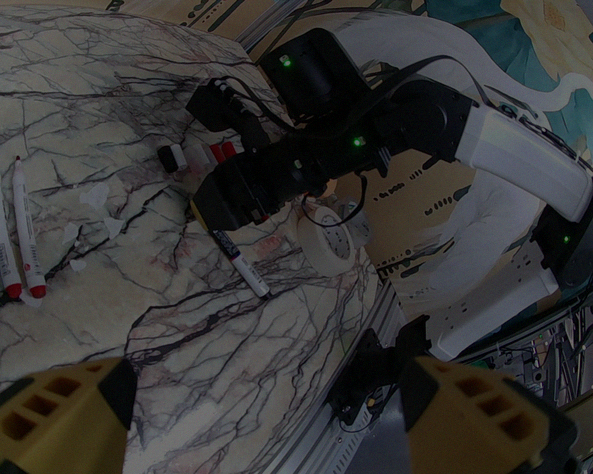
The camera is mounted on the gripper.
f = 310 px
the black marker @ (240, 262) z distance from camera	35.2cm
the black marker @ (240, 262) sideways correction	left by 1.8cm
